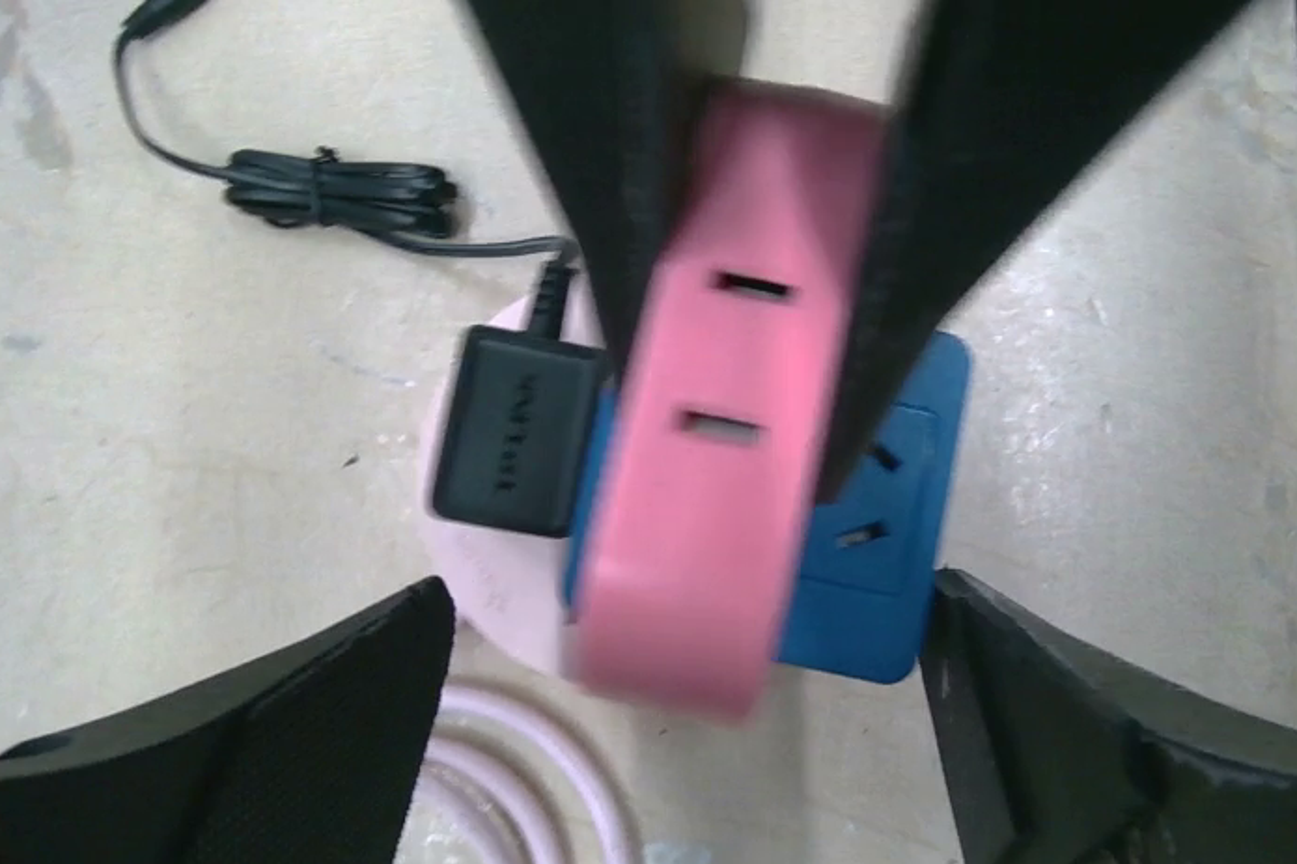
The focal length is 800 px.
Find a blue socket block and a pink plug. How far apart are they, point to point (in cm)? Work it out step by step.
Blue socket block: pixel (878, 542), depth ≈ 12.8 cm
Pink plug: pixel (698, 486), depth ≈ 6.7 cm
Difference in the image plane ≈ 2.8 cm
Depth difference = 12.8 − 6.7 = 6.1 cm
Distance = √(difference in the image plane² + depth difference²) = √(2.8² + 6.1²) = 6.7 cm
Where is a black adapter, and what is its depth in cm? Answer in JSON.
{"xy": [514, 428], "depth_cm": 13.8}
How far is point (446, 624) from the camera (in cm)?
13.6
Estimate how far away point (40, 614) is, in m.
0.21
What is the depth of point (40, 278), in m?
0.23
